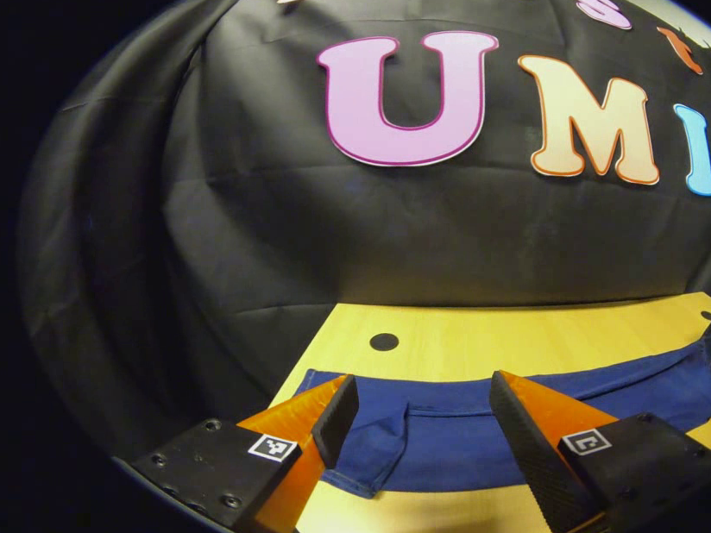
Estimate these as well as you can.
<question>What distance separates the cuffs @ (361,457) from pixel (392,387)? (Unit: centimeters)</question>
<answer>14.1 cm</answer>
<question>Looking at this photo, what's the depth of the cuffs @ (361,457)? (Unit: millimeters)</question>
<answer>259 mm</answer>
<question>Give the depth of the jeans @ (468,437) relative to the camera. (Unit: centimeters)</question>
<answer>25.7 cm</answer>
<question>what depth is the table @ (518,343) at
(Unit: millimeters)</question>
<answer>424 mm</answer>
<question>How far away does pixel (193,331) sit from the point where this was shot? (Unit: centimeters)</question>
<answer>67.8 cm</answer>
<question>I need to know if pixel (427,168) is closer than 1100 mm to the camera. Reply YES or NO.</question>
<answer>YES</answer>
